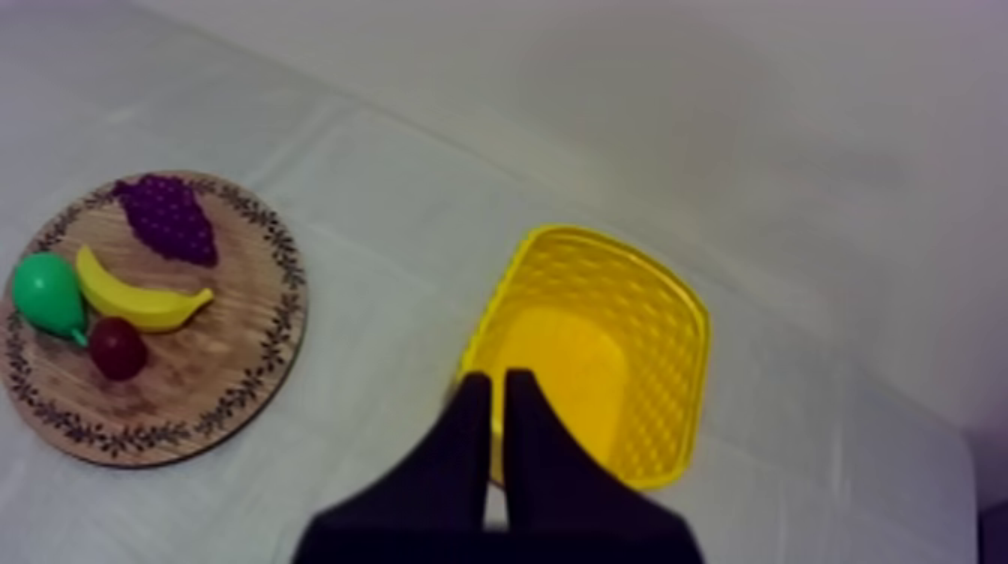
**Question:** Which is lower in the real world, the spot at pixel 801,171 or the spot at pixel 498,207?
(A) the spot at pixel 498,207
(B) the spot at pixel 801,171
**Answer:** A

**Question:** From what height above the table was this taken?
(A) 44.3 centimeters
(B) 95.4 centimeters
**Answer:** A

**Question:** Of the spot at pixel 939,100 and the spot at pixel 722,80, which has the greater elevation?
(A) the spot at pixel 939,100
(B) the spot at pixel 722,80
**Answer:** A

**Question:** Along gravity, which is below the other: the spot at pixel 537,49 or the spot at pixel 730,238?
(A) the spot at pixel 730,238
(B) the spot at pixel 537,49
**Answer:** A

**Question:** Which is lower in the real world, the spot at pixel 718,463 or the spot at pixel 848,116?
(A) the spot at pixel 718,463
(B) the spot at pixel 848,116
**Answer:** A

